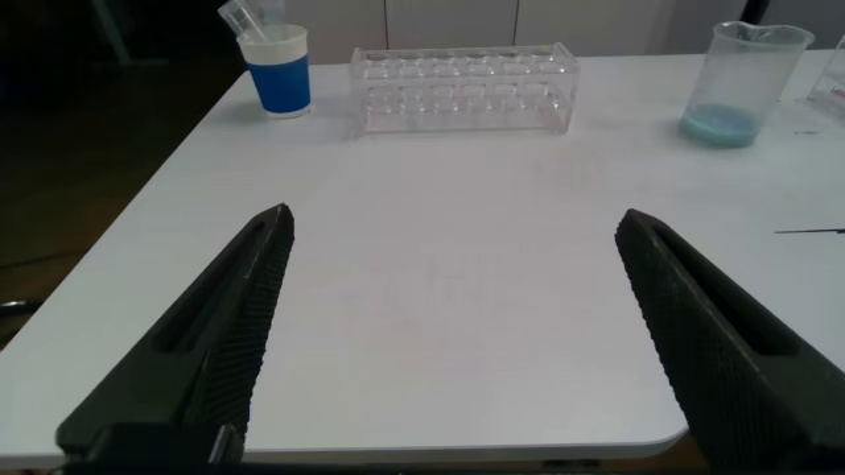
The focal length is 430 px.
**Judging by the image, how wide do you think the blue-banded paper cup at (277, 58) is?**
6.5 centimeters

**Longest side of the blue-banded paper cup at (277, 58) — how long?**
10.6 centimeters

